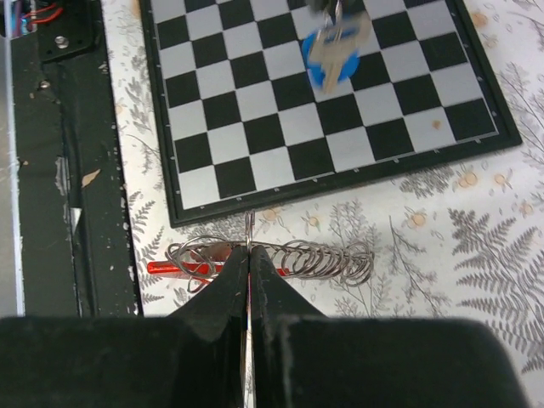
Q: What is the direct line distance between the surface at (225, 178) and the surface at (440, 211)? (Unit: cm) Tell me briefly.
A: Roughly 19.7 cm in a straight line.
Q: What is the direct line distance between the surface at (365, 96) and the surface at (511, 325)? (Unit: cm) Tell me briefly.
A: Roughly 23.1 cm in a straight line.
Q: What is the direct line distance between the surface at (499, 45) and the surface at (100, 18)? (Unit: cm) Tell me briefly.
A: Roughly 43.7 cm in a straight line.
